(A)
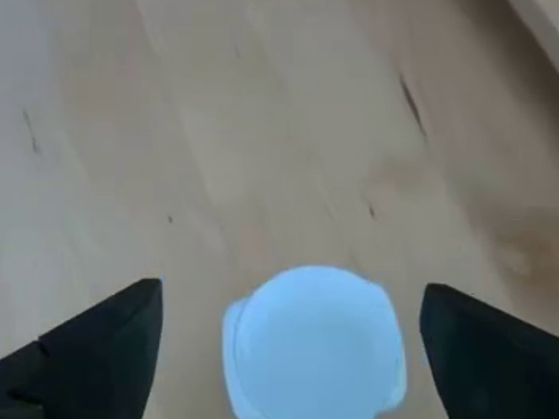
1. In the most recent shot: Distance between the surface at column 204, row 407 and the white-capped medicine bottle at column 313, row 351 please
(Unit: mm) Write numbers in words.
ninety-five millimetres
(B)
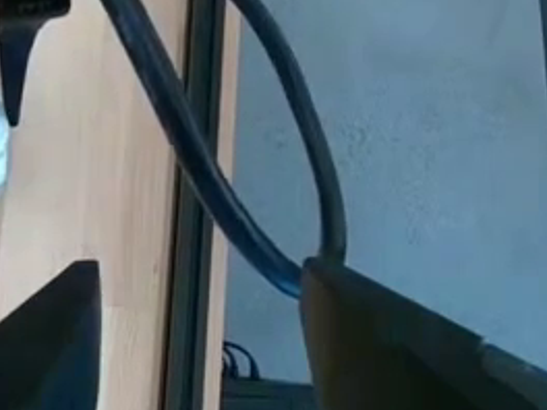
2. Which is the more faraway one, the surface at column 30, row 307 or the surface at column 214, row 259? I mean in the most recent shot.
the surface at column 214, row 259
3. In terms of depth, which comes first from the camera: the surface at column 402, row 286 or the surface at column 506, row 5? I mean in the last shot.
the surface at column 402, row 286
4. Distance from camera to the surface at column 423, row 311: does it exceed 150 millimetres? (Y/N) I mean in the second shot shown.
N
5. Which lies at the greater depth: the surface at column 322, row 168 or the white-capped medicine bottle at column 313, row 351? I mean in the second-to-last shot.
the surface at column 322, row 168
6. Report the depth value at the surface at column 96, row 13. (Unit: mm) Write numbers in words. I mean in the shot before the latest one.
two hundred fifty-five millimetres
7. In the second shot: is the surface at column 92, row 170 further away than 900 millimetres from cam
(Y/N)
N
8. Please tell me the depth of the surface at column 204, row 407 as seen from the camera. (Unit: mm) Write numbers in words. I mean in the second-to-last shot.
one hundred ninety-seven millimetres
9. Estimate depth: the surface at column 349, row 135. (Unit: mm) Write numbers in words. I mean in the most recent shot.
one thousand four hundred fifty-seven millimetres
